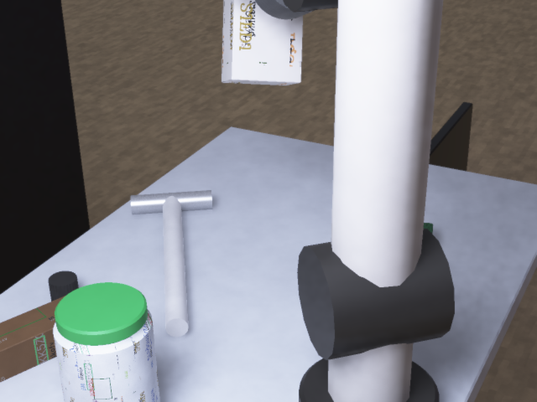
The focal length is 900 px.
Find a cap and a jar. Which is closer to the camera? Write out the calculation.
Cap: at (62, 284), depth ≈ 102.4 cm
Jar: at (106, 345), depth ≈ 77.0 cm
Depths: 77.0 < 102.4
Closer: jar
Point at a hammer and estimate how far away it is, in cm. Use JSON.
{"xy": [173, 248], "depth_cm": 109.8}
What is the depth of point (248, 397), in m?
0.889
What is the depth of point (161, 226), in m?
1.199
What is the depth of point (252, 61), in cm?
97.0
